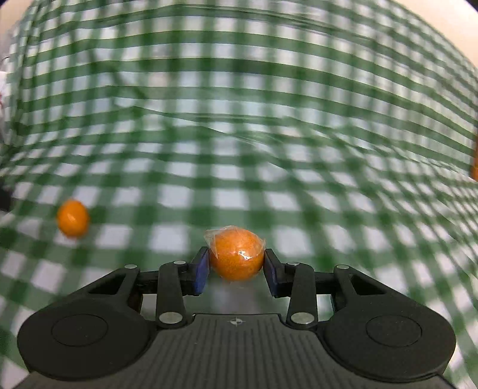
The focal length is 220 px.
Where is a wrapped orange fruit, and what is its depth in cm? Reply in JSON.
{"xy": [236, 254], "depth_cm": 12.1}
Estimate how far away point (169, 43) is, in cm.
32.9
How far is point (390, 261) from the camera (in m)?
0.202
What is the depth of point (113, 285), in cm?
7.5
